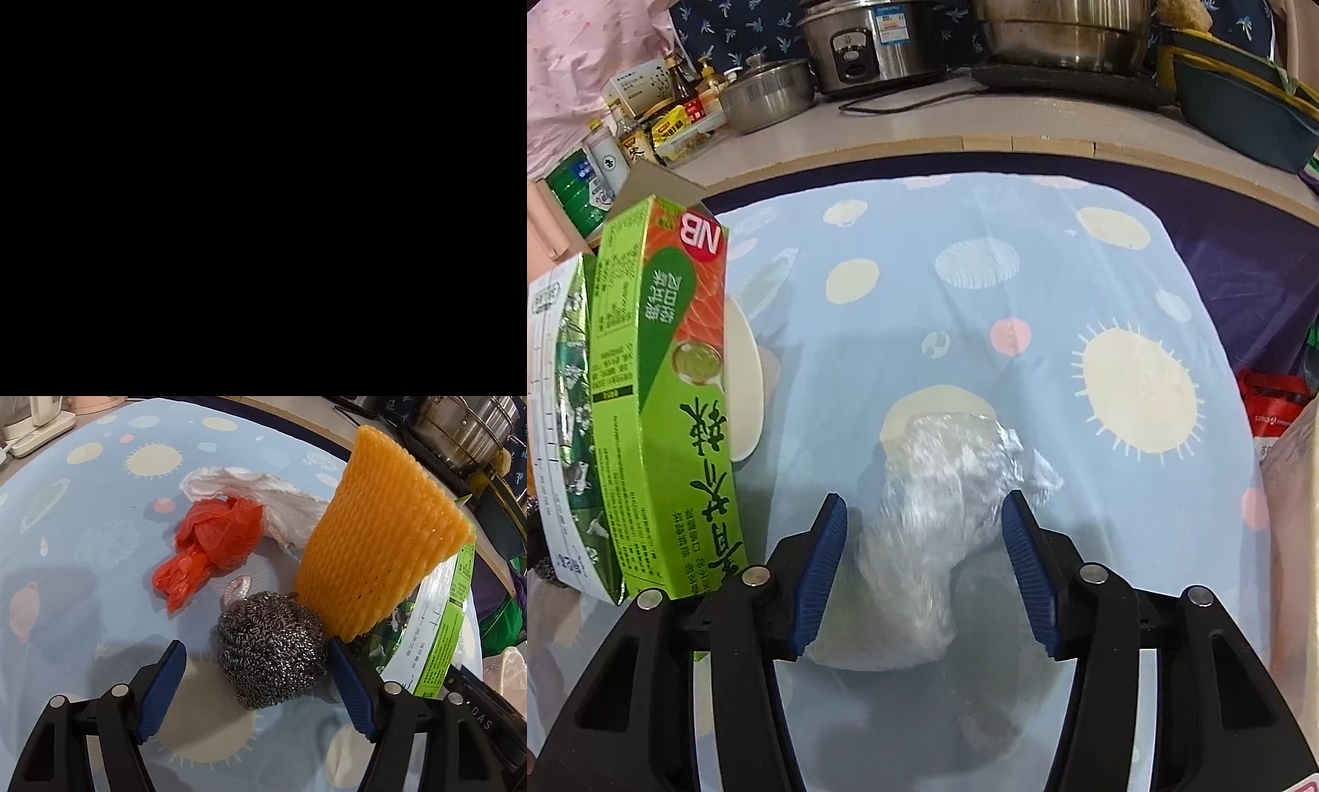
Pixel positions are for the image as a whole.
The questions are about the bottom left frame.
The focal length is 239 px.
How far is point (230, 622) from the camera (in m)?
0.108
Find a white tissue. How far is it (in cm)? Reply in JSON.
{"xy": [273, 495], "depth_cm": 14.7}
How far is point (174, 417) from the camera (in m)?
0.285
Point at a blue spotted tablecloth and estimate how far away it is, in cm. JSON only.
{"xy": [59, 558], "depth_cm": 13.5}
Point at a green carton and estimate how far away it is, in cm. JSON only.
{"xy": [444, 628], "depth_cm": 11.1}
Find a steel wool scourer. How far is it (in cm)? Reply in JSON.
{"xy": [273, 651], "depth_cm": 9.7}
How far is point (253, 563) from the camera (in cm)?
18.0
